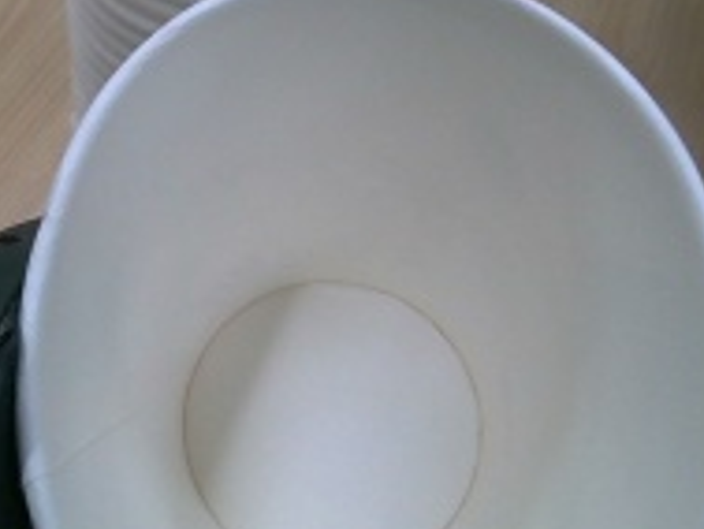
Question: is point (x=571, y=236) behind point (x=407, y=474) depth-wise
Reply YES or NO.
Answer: NO

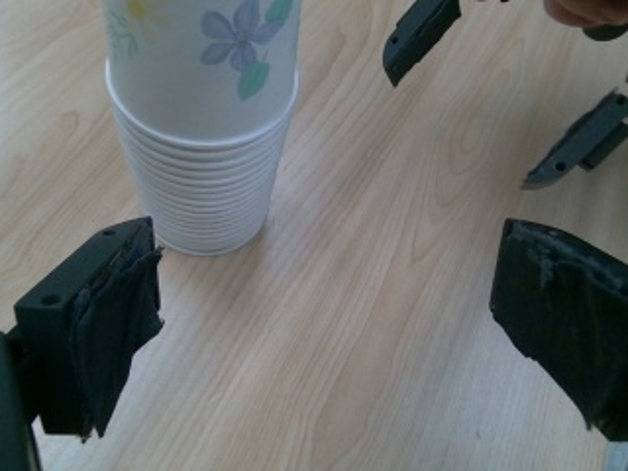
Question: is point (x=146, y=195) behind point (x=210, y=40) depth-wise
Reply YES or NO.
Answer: YES

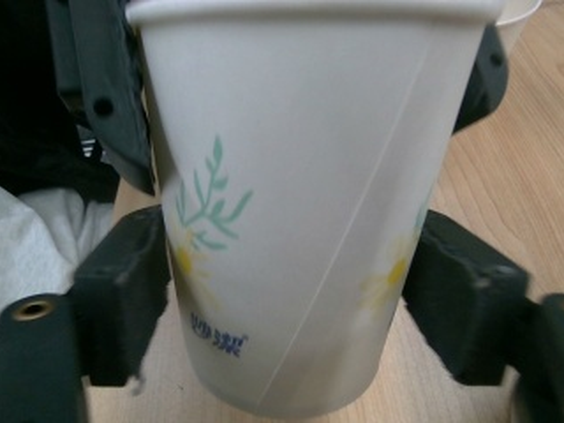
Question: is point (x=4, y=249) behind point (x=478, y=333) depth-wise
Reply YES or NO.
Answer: YES

